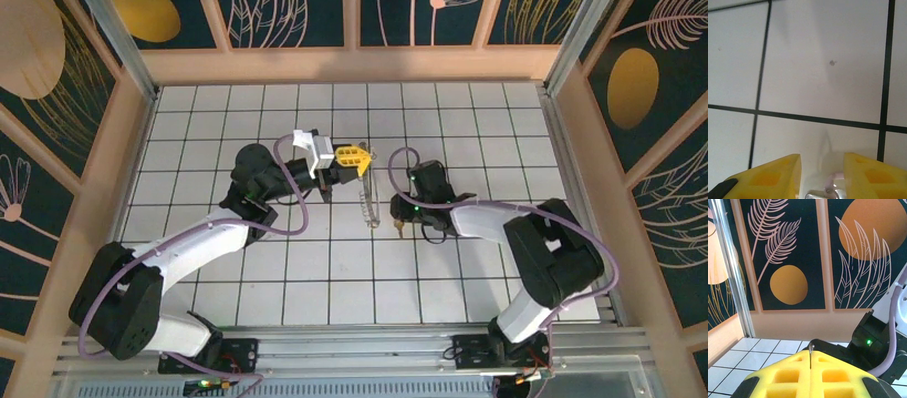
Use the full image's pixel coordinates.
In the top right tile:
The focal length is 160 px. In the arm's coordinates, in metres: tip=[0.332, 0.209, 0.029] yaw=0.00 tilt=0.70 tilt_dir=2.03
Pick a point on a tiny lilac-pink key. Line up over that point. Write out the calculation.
Tiny lilac-pink key: at (827, 188)
Where the gripper would land: (832, 155)
Gap right in the picture ≈ -0.005 m
Gap up in the picture ≈ -0.022 m
Picture right, in the arm's axes = (cos(yaw), sin(yaw)) = (cos(0.00), sin(0.00)) = (1.000, 0.000)
Picture up, in the arm's axes = (-sin(yaw), cos(yaw)) = (0.000, 1.000)
Move = gap right * picture right + gap up * picture up = -0.005 * (1.000, 0.000) + (-0.022) * (0.000, 1.000) = (-0.005, -0.022) m
Goal = tip + move = (0.332, 0.209) + (-0.005, -0.022) = (0.327, 0.187) m
Length of the move = sqrt((-0.005)^2 + (-0.022)^2) = 0.023 m
Lined up before the move (within 0.02 m)? 0.023 >= 0.02, so no
